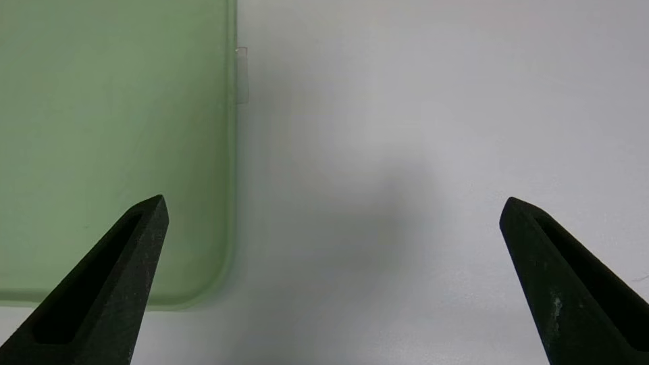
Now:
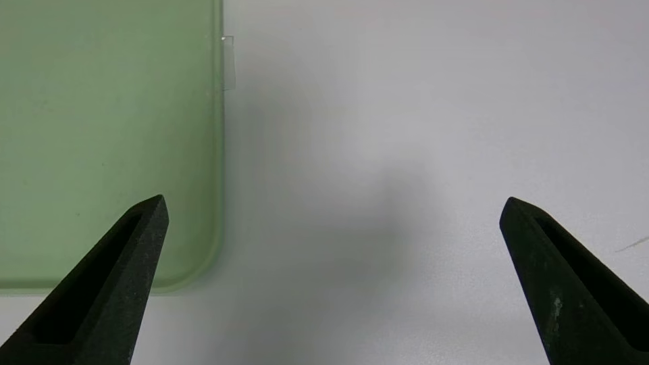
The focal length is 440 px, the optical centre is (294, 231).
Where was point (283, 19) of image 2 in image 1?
[301, 29]
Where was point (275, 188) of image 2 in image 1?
[290, 205]
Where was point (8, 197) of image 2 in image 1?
[14, 205]
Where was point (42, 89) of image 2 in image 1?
[49, 94]
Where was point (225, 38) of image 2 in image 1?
[240, 47]
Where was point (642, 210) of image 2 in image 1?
out of view
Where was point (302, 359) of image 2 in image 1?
out of view
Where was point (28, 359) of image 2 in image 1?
on the gripper
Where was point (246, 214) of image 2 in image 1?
[260, 230]
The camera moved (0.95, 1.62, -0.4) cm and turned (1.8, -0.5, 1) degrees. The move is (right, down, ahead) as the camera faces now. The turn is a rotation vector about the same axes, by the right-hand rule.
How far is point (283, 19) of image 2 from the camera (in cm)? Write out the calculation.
Match in image 1: (301, 29)
Lens distortion: small
With the camera's turn undone = (301, 29) rotated by (-1.8, 0.5, -1) degrees = (301, 45)
Shift in y = 45 - 19 = 26 px
Pixels from centre = 45 - 231 = -186 px
Depth = (focal length · move down - pixels from centre · move ahead) / shift = (440 · 1.62 - (-186) · (-0.4)) / 26 = (712.8 - 74.4) / 26 = 638.4 / 26 = 24.6 cm
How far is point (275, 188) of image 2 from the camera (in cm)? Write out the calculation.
Match in image 1: (290, 205)
Lens distortion: small
With the camera's turn undone = (290, 205) rotated by (-1.8, 0.5, -1) degrees = (294, 219)
Shift in y = 219 - 188 = 31 px
Pixels from centre = 219 - 231 = -12 px
Depth = (focal length · move down - pixels from centre · move ahead) / shift = (440 · 1.62 - (-12) · (-0.4)) / 31 = (712.8 - 4.8) / 31 = 708 / 31 = 22.8 cm
